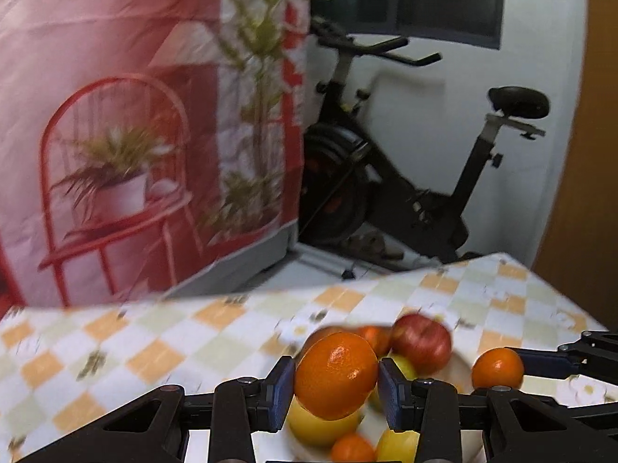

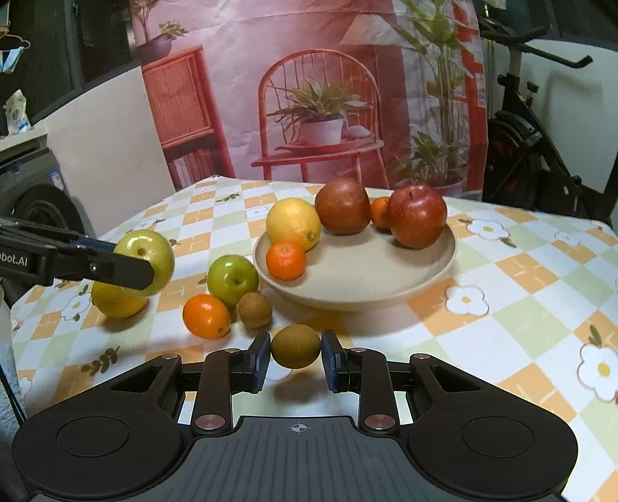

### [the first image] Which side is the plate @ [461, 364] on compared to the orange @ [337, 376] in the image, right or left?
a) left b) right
b

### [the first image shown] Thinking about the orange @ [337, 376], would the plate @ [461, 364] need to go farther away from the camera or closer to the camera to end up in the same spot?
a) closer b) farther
a

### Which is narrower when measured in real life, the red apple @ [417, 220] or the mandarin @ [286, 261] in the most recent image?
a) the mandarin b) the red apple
a

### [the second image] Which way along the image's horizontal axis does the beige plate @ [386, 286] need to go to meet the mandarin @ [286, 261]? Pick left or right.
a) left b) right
a

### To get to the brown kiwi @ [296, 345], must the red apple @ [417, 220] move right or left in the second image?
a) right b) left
b

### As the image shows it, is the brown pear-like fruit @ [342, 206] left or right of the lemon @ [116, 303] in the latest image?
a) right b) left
a

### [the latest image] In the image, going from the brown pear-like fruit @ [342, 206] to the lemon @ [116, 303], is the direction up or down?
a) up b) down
b

